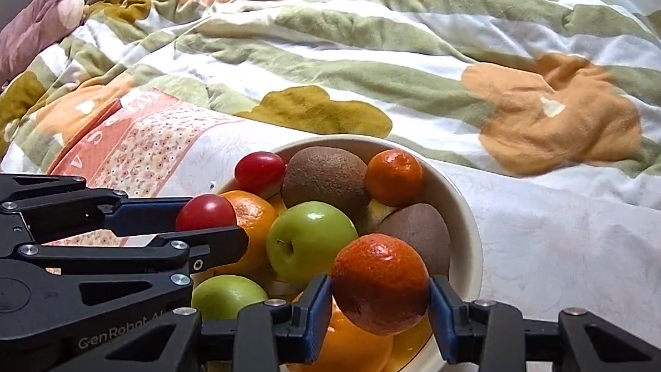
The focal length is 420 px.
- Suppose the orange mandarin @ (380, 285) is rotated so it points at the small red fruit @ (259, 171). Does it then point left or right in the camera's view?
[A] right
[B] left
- [B] left
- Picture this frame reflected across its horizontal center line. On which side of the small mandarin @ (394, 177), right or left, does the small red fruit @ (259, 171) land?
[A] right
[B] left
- [B] left
